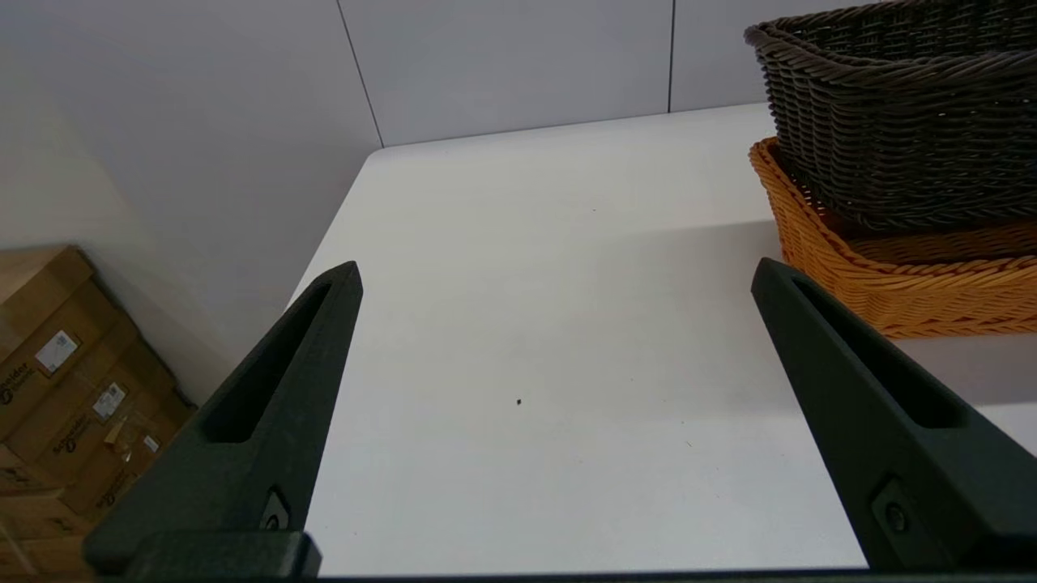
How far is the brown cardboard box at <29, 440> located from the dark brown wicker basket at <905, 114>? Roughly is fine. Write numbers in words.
One thousand one hundred ninety-one millimetres

